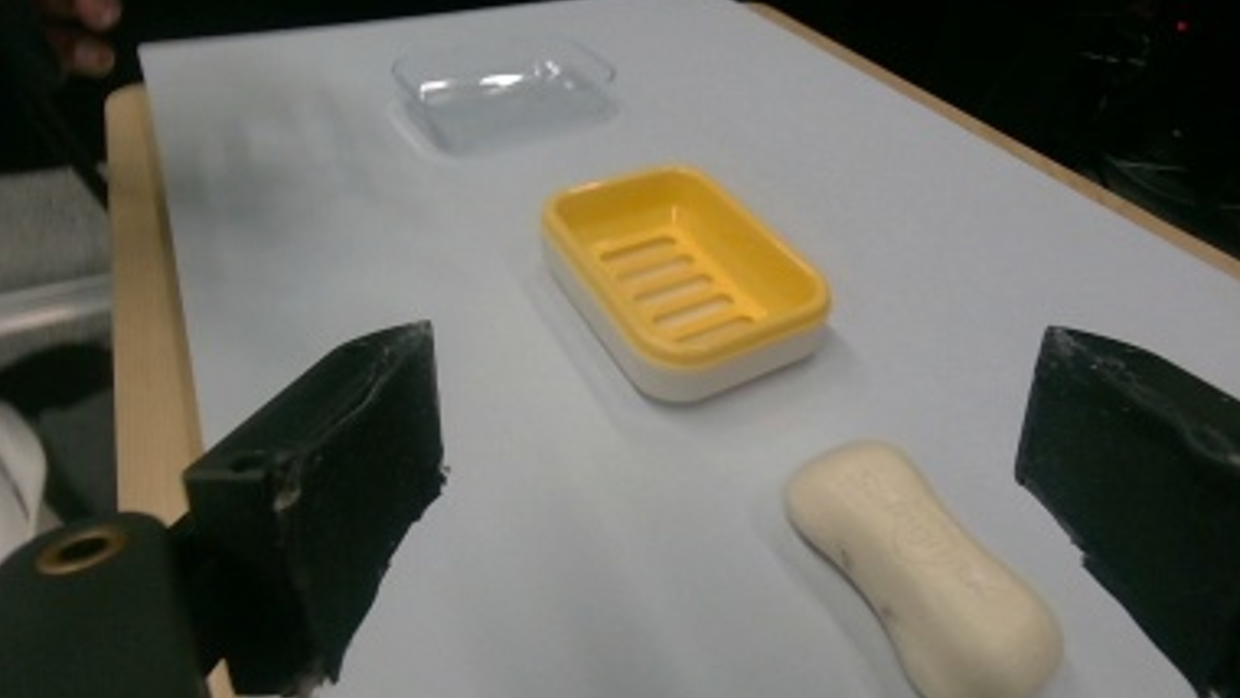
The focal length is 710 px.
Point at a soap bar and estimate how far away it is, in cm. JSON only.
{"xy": [967, 621], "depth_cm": 20.4}
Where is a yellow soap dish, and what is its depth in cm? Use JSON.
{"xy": [696, 291], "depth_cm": 33.8}
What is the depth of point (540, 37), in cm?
58.5
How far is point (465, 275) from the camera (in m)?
0.352
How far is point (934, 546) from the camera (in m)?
0.221
